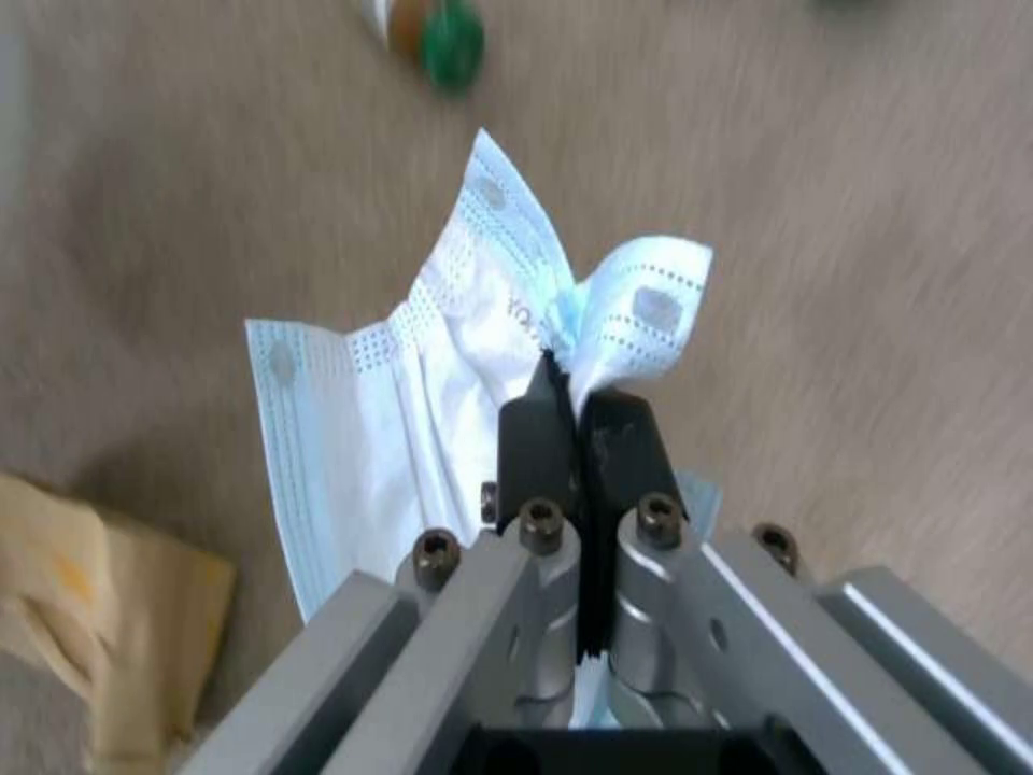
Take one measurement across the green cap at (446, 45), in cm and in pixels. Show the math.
Actual size ≈ 3.8 cm
Endpoints: (421, 45), (483, 45)
Size in the image = 483 - 421 = 62 px
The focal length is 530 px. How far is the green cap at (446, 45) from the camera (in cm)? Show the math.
Distance from the camera = focal length · actual size / size in the image = 530 · 3.8 / 62 = 32.5 cm
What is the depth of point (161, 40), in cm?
35.1
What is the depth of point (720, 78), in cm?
31.4
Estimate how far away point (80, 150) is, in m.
0.345
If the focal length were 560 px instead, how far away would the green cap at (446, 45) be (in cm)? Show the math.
Distance from the camera = focal length · actual size / size in the image = 560 · 3.8 / 62 = 34.3 cm
